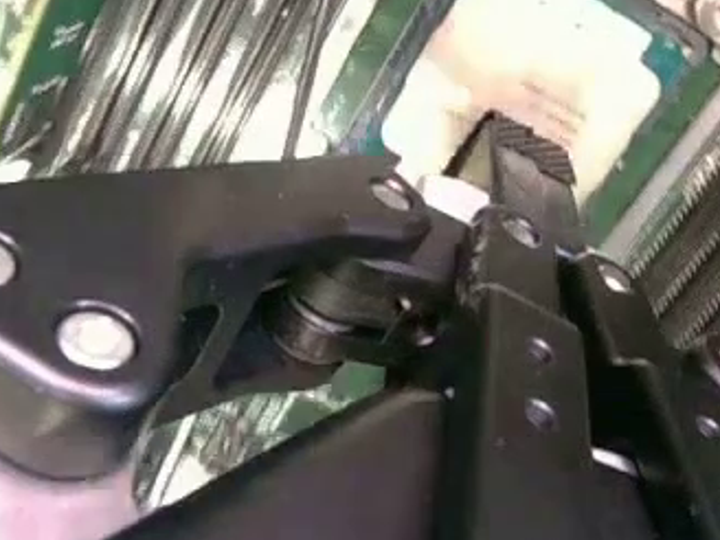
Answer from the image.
nearer to lens (the surface at 345,196 / the surface at 593,18): the surface at 345,196
the cpu @ 547,53 range from camera: 15.8 centimeters
camera depth of the surface at 49,519: 7.1 centimeters
lens-to-surface at 644,488 distance: 9.2 centimeters
